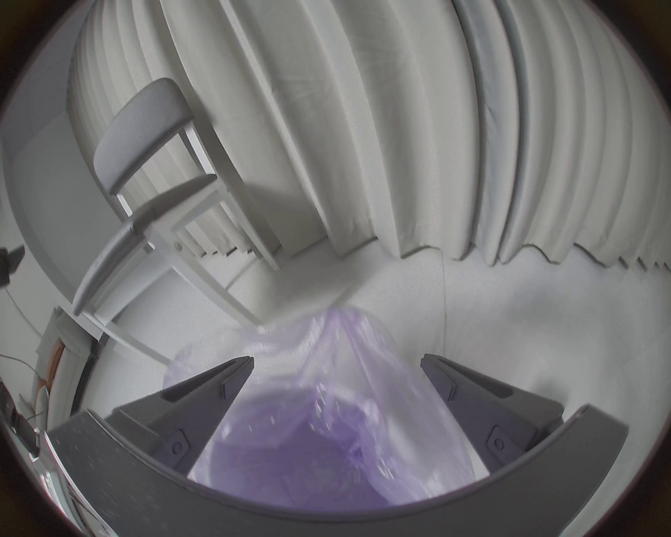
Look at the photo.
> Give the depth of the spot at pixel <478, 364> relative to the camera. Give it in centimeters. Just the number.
28.5
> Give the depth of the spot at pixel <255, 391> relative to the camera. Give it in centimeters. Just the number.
35.4
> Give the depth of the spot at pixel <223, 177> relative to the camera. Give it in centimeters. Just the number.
46.5
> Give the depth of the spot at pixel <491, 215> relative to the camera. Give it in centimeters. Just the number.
32.9
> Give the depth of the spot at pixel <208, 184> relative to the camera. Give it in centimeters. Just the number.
36.2
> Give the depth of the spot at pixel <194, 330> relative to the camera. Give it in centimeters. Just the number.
63.6
